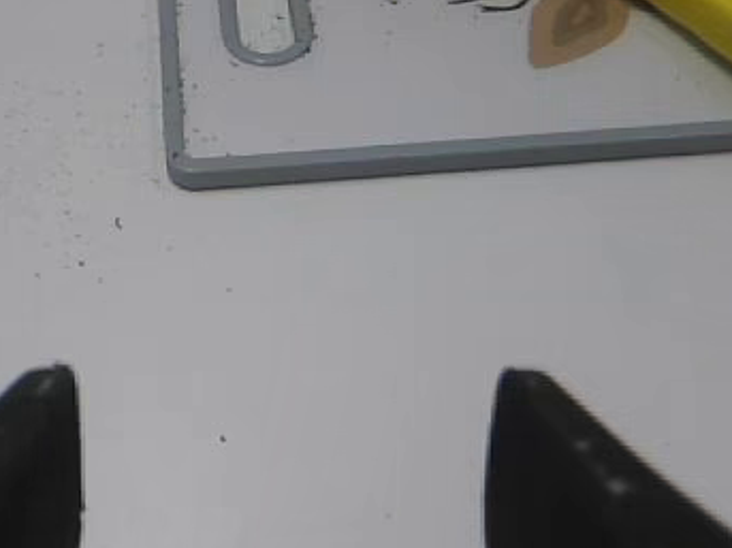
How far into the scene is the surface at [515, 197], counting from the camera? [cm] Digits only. 41.3
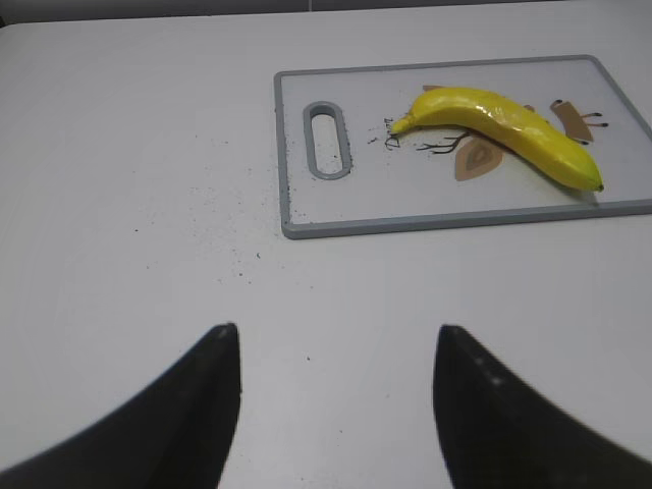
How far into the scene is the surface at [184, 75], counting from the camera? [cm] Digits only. 56.3
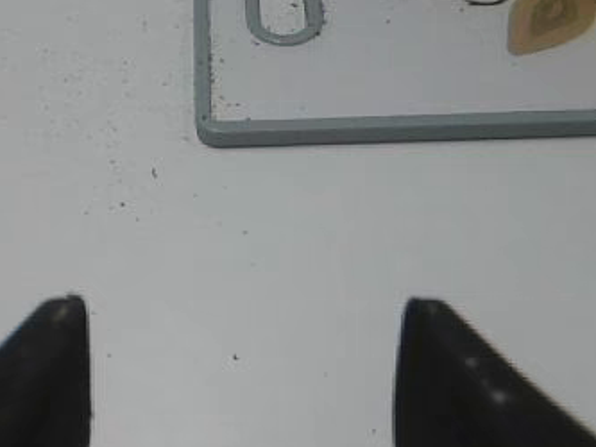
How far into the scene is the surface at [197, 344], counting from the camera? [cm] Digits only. 35.8
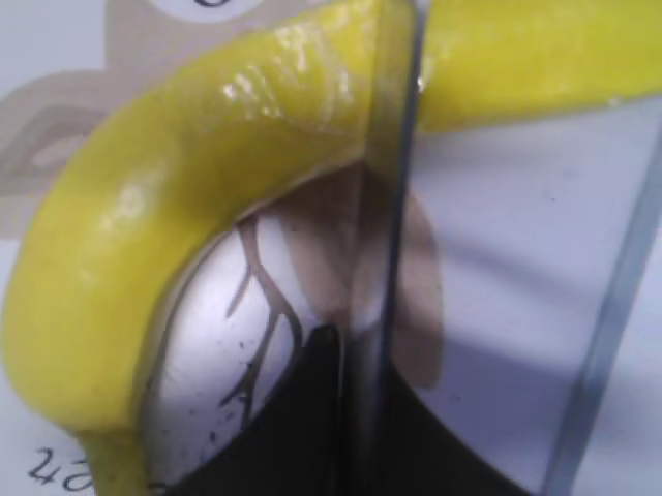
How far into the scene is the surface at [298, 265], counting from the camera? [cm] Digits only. 12.6
